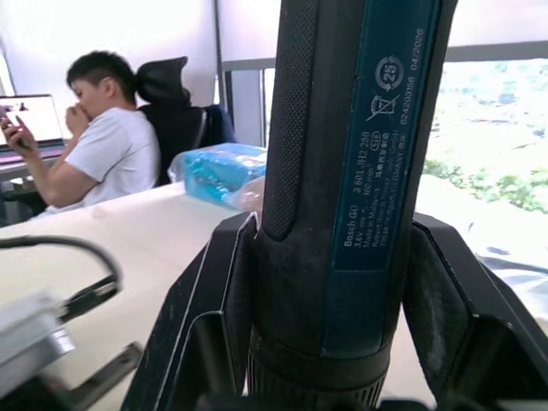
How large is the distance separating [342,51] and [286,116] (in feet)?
0.051

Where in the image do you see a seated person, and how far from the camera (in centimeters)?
(95, 146), 97.9 centimeters

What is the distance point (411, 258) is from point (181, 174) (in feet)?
2.244

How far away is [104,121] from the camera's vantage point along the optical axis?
101.6 cm

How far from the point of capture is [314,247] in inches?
2.73

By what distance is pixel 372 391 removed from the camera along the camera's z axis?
83 mm

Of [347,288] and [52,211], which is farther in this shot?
[52,211]

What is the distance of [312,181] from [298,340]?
37 mm

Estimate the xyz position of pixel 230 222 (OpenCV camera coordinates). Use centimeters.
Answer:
(-1.1, 0.5, 8.3)

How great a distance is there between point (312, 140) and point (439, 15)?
0.107 ft

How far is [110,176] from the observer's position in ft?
3.318

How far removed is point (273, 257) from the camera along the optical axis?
2.93 inches

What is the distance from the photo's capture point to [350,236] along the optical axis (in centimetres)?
6.8

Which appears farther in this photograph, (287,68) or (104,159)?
(104,159)

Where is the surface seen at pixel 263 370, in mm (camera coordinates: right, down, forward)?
(-3, 42, 84)

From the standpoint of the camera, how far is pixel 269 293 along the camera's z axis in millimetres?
77

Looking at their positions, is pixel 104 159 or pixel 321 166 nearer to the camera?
pixel 321 166

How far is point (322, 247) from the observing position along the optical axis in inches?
2.71
